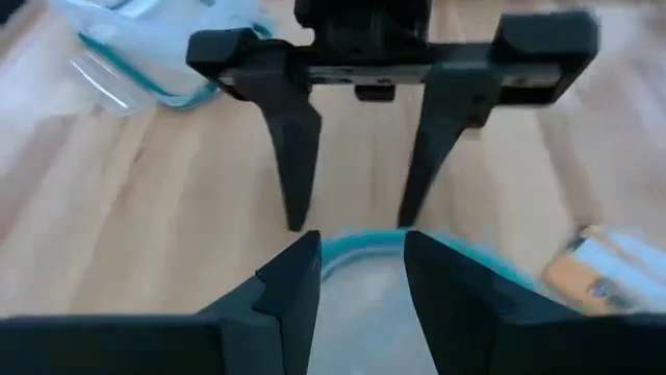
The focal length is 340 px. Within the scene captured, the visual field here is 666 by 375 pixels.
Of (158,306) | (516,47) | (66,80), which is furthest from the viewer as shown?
(66,80)

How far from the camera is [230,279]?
0.193m

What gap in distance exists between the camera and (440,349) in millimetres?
81

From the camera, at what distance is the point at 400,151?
23.6 centimetres

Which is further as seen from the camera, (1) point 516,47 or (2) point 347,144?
(2) point 347,144

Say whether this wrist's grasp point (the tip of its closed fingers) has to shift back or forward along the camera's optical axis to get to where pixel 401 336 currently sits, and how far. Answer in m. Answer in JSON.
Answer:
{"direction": "forward", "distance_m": 0.063}

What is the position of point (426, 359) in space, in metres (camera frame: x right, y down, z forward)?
(0.045, 0.084, 0.167)

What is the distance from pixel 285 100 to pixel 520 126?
6.87 inches

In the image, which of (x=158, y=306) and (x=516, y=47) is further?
(x=158, y=306)

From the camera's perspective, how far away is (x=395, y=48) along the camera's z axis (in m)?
0.160

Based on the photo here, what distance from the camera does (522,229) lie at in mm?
201

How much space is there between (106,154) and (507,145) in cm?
28.7

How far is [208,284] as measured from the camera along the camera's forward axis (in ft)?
0.630

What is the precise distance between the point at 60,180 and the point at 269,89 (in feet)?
0.581

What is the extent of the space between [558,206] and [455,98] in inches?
4.49

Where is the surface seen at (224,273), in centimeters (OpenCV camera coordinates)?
(-6.5, 4.8, 19.5)

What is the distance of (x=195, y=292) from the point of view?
0.190m

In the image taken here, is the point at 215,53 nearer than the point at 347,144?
Yes

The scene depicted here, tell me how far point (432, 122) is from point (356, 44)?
0.052m

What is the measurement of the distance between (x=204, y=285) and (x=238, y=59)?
0.409 feet

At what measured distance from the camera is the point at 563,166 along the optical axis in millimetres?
223

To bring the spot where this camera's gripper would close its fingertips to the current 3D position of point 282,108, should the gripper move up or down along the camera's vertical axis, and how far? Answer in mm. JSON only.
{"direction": "up", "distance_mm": 62}

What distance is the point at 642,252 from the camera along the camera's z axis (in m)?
0.186

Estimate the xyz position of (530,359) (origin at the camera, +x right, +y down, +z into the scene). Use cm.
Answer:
(2.9, 2.5, 5.0)

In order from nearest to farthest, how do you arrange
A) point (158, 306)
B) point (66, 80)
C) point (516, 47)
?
point (516, 47)
point (158, 306)
point (66, 80)

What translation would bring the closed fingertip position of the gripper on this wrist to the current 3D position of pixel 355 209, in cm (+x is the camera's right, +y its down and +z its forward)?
(0.2, -0.7, 10.3)

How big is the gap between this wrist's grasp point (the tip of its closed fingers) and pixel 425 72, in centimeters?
9.8
